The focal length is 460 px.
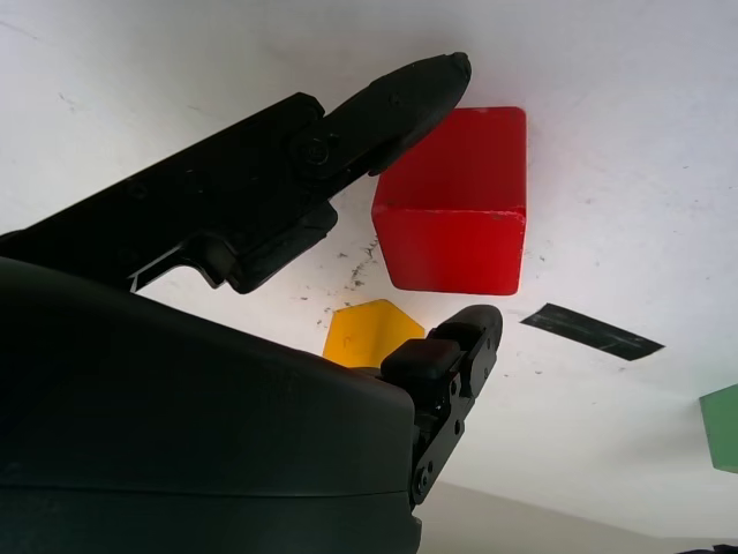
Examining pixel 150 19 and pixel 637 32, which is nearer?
pixel 637 32

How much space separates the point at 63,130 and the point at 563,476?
632 millimetres

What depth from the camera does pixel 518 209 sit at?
0.14m

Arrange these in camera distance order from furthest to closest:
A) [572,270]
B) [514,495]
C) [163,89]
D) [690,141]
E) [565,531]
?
[565,531] → [514,495] → [572,270] → [163,89] → [690,141]

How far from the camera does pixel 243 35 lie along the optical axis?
0.510 ft

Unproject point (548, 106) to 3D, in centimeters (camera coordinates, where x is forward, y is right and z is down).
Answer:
(15.6, 5.9, -5.9)

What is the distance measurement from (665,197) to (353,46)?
0.13 metres

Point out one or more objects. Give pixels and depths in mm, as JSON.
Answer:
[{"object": "red block", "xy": [454, 196], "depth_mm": 142}]

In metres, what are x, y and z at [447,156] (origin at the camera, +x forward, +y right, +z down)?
(0.151, 0.023, -0.041)

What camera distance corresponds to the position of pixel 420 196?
14.5 centimetres

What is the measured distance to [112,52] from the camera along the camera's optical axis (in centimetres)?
17.3

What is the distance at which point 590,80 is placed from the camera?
0.475 feet

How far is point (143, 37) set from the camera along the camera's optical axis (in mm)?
164

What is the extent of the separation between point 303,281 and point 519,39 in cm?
19.8

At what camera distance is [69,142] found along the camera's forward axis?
224 millimetres

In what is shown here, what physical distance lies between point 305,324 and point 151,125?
0.19 meters

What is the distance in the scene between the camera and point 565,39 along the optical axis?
0.445 ft

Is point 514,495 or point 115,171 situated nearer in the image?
point 115,171
